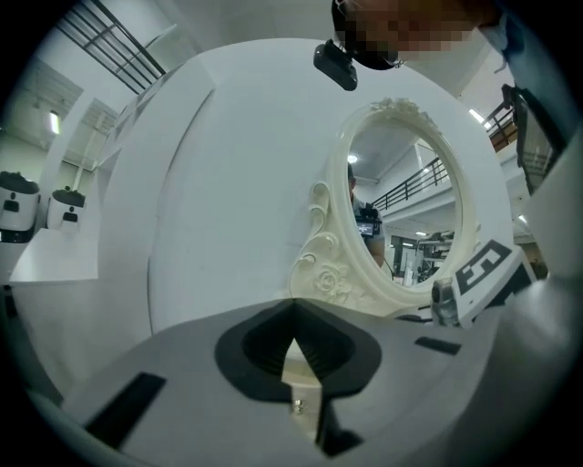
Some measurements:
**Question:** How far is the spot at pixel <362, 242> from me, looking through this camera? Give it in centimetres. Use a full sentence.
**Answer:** From where the picture was taken, the spot at pixel <362, 242> is about 27.8 centimetres away.

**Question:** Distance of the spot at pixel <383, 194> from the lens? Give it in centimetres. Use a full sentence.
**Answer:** The estimated depth of the spot at pixel <383, 194> from the camera is 34.7 centimetres.

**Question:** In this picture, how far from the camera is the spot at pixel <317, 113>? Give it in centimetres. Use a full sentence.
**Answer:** In this image, the depth of the spot at pixel <317, 113> is roughly 40.1 centimetres.

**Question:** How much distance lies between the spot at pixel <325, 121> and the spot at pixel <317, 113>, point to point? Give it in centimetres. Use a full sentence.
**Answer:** The spot at pixel <325, 121> and the spot at pixel <317, 113> sit about 5.5 centimetres from each other.

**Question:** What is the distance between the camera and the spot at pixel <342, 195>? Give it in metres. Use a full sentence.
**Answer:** The estimated depth of the spot at pixel <342, 195> from the camera is 0.297 metres.

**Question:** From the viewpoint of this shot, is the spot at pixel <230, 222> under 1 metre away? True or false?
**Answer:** true

